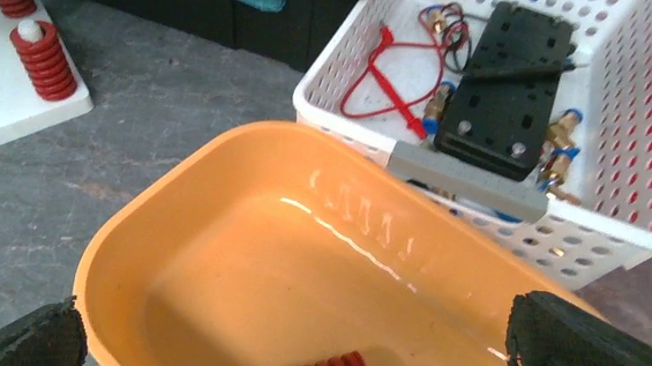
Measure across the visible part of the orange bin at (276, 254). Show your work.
Real size ≈ 22.3 cm
Edge pixels: (75, 284), (555, 284)
Size in pixels = 555 - 75 = 480 px
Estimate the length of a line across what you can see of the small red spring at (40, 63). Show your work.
Real size ≈ 2.8 cm
Edge pixels: (25, 69), (64, 54)
Size in pixels = √((64 - 25)² + (69 - 54)²) = 42 px
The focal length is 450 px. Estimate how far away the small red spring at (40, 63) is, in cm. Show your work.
Depth = focal length × real size / size in pixels = 450 × 2.8 / 42 = 30.0 cm
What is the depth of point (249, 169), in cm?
27.5
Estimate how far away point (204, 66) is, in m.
0.387
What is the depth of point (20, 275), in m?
0.269
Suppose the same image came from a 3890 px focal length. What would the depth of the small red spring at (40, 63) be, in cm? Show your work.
Depth = focal length × real size / size in pixels = 3890 × 2.8 / 42 = 259.3 cm
